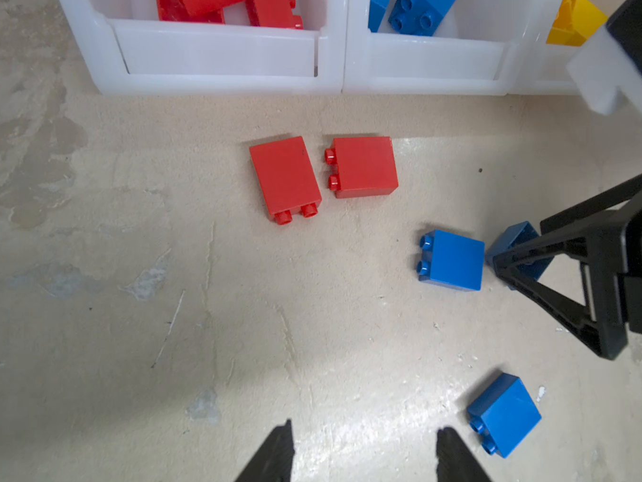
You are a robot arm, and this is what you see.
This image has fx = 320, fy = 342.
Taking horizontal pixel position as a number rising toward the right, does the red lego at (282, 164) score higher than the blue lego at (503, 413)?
no

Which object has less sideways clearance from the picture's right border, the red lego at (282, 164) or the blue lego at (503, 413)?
the blue lego

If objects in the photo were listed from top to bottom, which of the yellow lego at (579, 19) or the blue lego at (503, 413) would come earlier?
the yellow lego

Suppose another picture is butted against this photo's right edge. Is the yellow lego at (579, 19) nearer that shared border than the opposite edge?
yes

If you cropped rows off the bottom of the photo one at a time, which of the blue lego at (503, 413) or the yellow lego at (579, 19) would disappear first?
the blue lego

